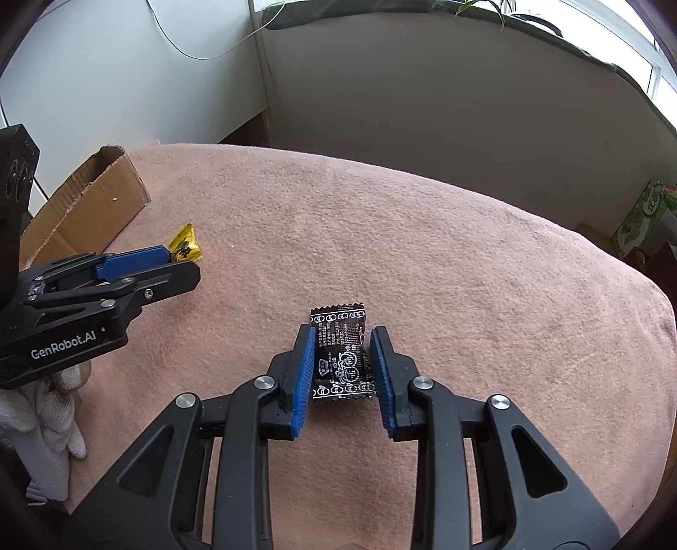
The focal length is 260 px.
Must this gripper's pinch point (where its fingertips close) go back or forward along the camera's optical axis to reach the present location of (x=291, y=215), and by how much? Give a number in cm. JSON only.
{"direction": "forward", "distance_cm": 5.0}

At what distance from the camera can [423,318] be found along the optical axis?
0.13 meters

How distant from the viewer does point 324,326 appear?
12.7cm

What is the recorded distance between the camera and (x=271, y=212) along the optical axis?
0.606 feet

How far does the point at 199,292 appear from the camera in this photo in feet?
0.49

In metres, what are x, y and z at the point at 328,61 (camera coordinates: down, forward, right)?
(-0.493, 0.484, -0.028)

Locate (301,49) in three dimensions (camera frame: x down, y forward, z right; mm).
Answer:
(-539, 474, -95)

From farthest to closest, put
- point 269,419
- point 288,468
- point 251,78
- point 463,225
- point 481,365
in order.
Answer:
point 251,78, point 463,225, point 481,365, point 288,468, point 269,419

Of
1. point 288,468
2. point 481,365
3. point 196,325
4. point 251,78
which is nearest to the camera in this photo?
point 288,468

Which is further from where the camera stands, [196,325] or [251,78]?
[251,78]

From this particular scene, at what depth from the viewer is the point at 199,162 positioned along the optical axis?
24.3 cm

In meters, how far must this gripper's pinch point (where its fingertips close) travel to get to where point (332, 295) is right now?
0.03

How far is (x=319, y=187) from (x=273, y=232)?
2.08 inches

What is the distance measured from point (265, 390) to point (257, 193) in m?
0.17

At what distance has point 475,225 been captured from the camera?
16.5 cm

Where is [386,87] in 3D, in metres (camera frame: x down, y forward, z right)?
(-0.414, 0.490, 0.106)

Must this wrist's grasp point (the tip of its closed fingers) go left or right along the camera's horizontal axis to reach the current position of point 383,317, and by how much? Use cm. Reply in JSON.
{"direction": "right", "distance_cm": 2.1}

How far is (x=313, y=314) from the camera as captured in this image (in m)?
0.13

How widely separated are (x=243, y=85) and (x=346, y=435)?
75.4 centimetres

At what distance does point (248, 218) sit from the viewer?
18.3 centimetres

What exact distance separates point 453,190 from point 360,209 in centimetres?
7.9

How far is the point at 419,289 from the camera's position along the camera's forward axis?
0.463 ft

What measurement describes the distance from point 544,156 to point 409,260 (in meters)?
0.58

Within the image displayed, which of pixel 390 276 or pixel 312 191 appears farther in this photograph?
pixel 312 191

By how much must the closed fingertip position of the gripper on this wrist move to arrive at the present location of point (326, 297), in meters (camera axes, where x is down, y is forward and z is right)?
(-0.020, 0.013, -0.009)

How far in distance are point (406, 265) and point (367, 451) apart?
0.342ft

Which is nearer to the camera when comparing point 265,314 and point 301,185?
point 265,314
